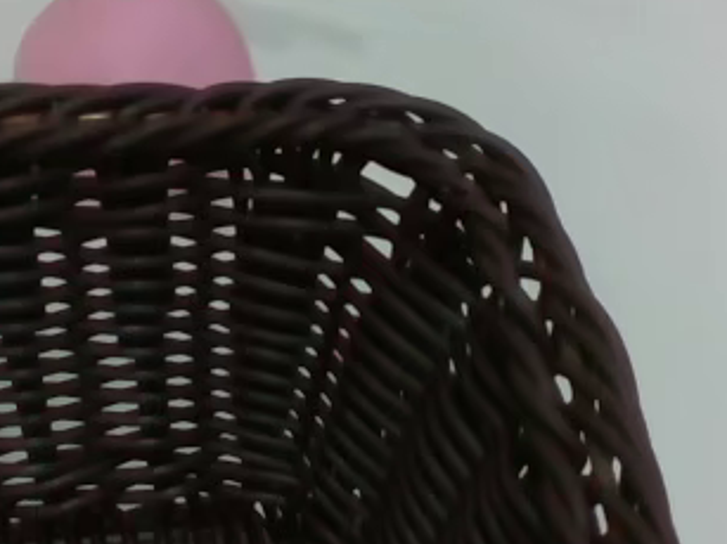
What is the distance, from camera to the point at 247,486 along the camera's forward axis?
359 millimetres

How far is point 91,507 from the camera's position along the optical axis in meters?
0.349

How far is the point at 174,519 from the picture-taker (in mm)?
355

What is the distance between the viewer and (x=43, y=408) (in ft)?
1.068

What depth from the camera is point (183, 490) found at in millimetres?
356

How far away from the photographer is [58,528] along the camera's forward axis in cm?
34.6

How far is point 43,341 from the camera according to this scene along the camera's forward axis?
31.1 centimetres
